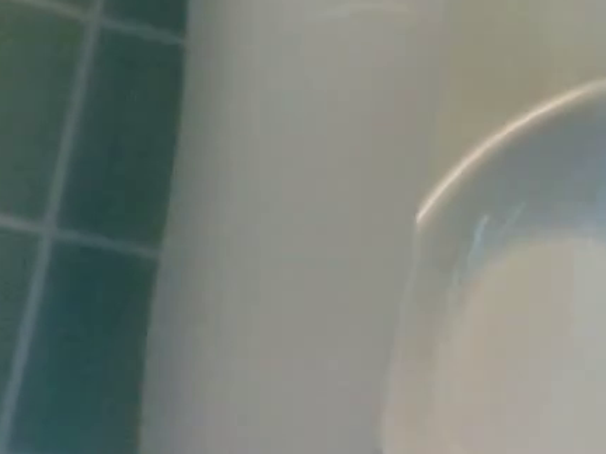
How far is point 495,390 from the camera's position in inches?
11.80

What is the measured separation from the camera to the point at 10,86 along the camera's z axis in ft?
0.936

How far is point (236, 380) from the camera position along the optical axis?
0.493 ft

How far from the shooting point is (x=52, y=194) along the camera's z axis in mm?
285

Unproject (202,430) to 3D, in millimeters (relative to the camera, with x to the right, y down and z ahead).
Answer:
(-12, 24, 149)

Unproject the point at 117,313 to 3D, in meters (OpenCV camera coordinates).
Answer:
(-0.041, 0.019, 0.287)

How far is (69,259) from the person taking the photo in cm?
28.5

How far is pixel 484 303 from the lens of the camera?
0.300 meters

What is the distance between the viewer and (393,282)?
0.155 meters

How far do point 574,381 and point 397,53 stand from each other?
0.170 metres

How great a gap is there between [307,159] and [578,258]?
170 millimetres

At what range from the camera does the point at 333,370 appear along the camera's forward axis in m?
0.152

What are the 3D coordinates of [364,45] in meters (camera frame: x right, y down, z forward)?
(0.008, -0.022, 0.157)

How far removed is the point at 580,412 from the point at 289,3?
181 mm

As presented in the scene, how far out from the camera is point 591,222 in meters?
0.308

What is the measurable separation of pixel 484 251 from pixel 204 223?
0.155m

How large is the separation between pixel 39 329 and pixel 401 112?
146mm

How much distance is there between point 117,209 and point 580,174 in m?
0.108
